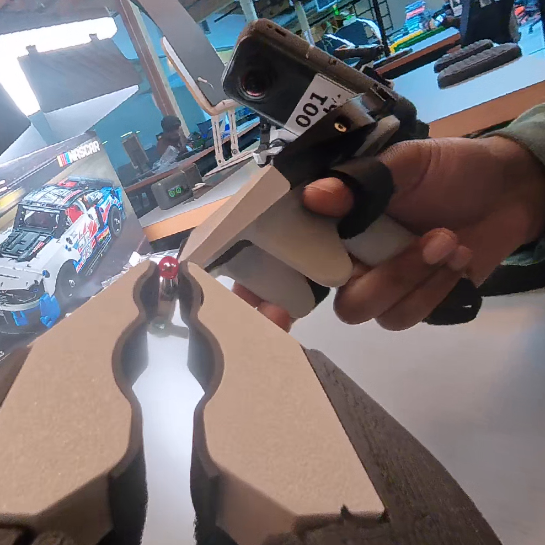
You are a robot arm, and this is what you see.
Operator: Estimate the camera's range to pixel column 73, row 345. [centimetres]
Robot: Approx. 8.8 cm
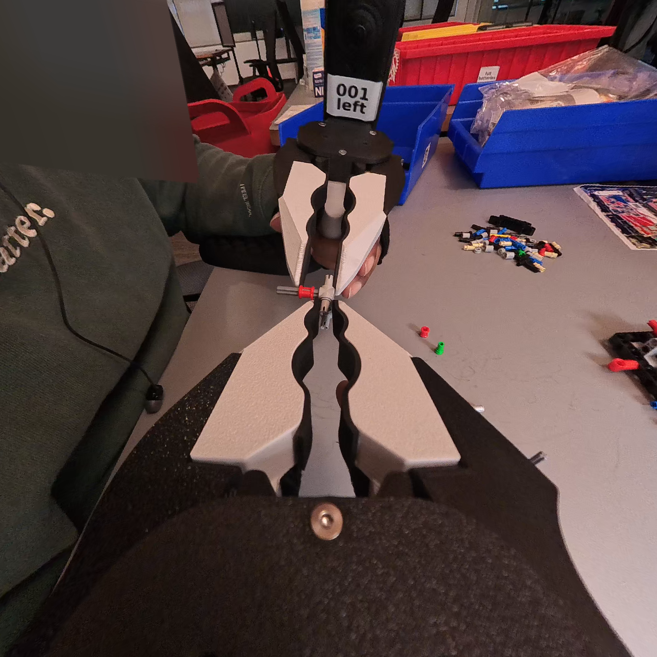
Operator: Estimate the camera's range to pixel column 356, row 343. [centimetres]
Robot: Approx. 10.1 cm
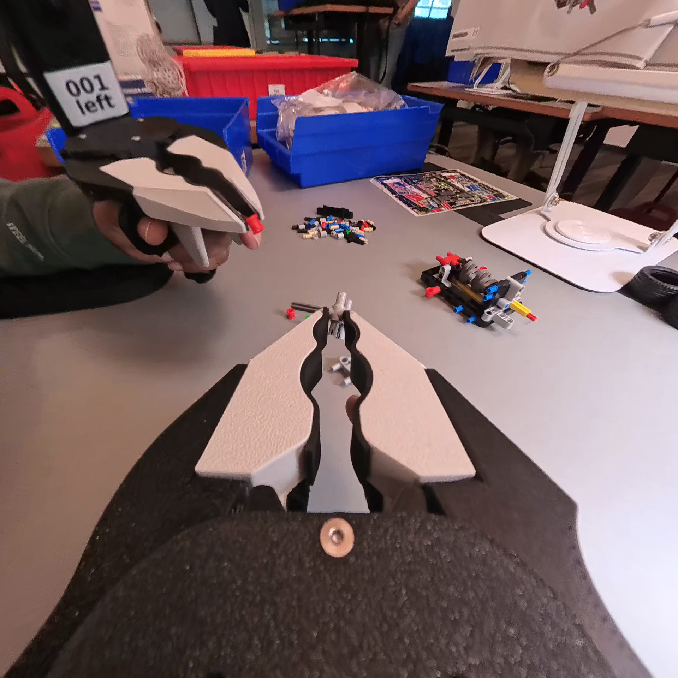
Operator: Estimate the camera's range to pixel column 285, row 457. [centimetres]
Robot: Approx. 6.7 cm
